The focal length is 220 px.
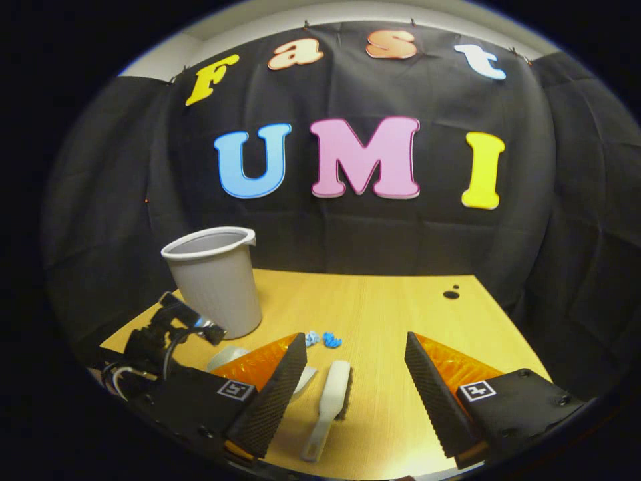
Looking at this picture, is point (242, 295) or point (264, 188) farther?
point (264, 188)

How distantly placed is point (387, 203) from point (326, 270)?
37.2 centimetres

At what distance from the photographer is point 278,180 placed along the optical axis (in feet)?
2.457

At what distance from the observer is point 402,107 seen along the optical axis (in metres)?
0.567

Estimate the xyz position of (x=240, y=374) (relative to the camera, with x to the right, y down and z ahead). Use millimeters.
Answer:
(-45, 76, 84)

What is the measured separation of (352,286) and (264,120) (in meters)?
0.772

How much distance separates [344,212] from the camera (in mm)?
738

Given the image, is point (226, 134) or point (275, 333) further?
point (226, 134)

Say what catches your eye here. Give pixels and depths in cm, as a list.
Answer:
- broom [329,404]: 24.4 cm
- trash [328,339]: 42.6 cm
- bin [216,280]: 40.5 cm

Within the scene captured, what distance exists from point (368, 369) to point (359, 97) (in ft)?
2.928

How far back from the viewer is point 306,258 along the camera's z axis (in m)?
0.833

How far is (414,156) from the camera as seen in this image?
621 millimetres

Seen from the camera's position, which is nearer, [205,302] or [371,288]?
[205,302]

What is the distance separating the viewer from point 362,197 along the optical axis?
0.706 meters

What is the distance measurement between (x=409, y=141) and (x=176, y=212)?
1.015 meters

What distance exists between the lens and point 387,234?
2.407 ft

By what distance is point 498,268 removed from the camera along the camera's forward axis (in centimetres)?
67.8

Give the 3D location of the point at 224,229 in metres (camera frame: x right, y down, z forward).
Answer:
(-0.278, -0.036, 0.571)
